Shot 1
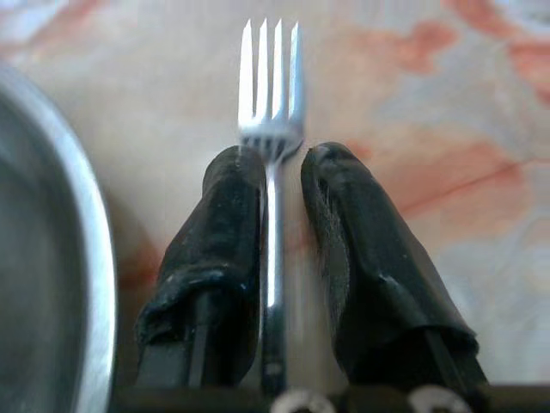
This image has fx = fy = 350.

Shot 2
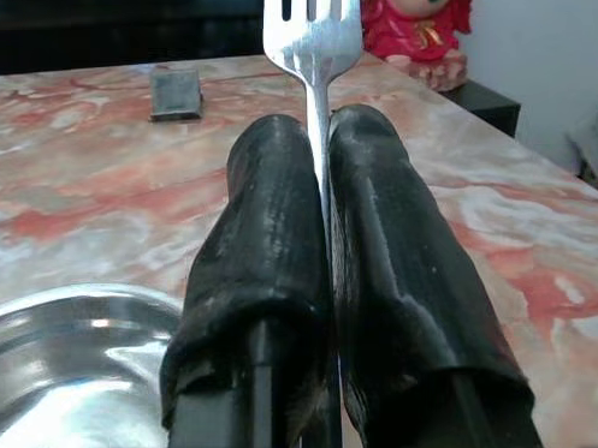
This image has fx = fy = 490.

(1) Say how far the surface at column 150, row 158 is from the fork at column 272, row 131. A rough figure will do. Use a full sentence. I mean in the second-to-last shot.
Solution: The segment joining the surface at column 150, row 158 and the fork at column 272, row 131 has a length of 4 centimeters.
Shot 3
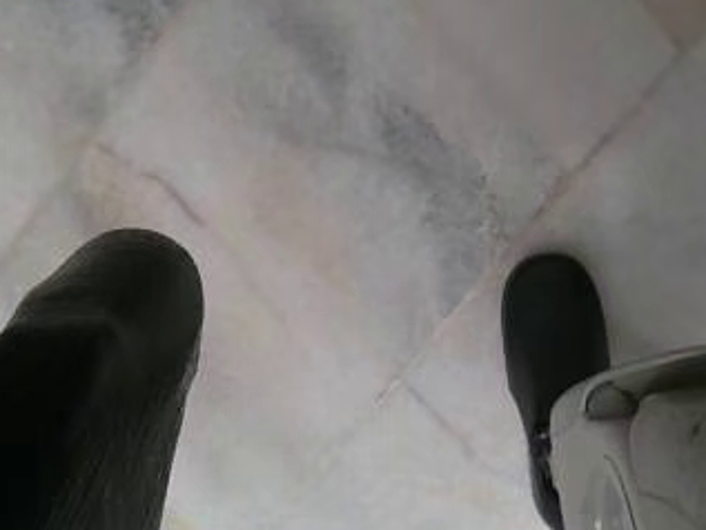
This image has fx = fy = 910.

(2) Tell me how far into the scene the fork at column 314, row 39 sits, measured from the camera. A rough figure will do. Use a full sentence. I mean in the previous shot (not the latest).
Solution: Judging by eye, the fork at column 314, row 39 is 10 centimeters from the camera.
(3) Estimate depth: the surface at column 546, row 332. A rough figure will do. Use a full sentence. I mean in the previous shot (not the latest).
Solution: Measured from the camera, the surface at column 546, row 332 is 28 centimeters away.
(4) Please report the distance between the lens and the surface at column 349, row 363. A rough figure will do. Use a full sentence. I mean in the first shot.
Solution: Relative to the camera, the surface at column 349, row 363 sits at a depth of 7 centimeters.
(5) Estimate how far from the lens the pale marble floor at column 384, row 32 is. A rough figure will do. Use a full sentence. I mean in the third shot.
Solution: Measured from the camera, the pale marble floor at column 384, row 32 is 61 centimeters away.
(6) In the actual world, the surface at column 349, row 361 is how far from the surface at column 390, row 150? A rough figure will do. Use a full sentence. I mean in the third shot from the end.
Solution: The 3D distance between the surface at column 349, row 361 and the surface at column 390, row 150 comes to 8 centimeters.
